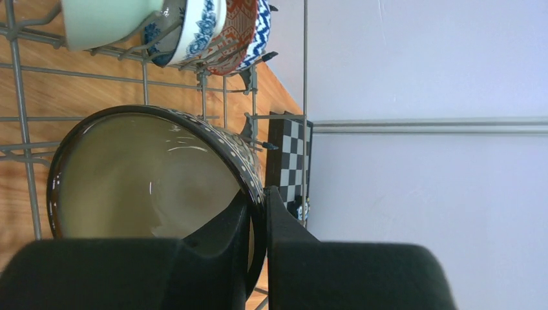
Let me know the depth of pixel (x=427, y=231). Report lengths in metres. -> about 0.604 m
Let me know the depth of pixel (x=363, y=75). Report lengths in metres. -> about 0.563 m
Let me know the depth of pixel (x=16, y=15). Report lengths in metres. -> about 0.234 m
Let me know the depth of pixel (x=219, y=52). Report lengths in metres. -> about 0.301 m
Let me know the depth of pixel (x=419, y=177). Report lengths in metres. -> about 0.649 m
